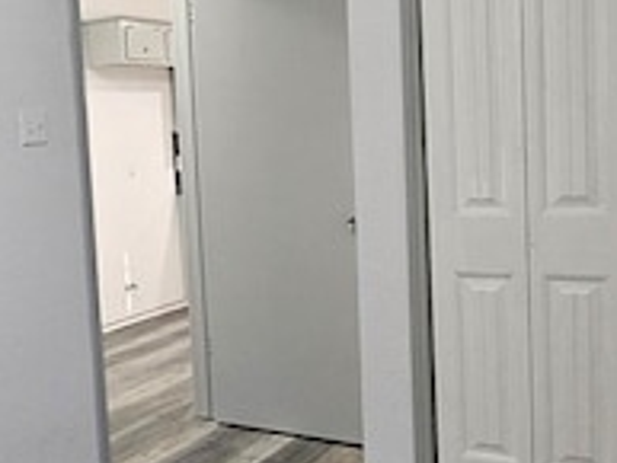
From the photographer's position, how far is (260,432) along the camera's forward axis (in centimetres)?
371

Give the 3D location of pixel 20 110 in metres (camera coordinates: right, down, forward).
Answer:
(-0.95, -0.40, 2.68)

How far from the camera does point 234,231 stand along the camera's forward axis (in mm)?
3669

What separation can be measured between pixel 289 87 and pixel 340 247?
0.67 m

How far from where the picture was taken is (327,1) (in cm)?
341

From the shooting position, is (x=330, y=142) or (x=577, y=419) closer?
(x=577, y=419)

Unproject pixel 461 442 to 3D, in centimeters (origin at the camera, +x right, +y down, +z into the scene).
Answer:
(46, 68, 292)

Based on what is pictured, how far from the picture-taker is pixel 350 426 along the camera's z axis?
140 inches

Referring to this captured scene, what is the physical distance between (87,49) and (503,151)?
3430 mm

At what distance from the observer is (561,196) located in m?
2.70

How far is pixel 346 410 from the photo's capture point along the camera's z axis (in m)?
3.55

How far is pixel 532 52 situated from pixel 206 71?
143cm

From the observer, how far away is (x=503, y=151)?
9.04ft

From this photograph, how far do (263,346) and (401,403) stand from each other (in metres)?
0.86

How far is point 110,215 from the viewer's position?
565cm

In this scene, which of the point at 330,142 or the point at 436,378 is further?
the point at 330,142

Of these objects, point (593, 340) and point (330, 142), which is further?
point (330, 142)

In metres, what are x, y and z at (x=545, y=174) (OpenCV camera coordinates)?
(0.65, -0.17, 2.71)

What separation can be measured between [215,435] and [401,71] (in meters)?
1.75

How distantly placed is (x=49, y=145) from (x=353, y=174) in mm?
1113

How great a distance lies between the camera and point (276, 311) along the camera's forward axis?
11.9 feet
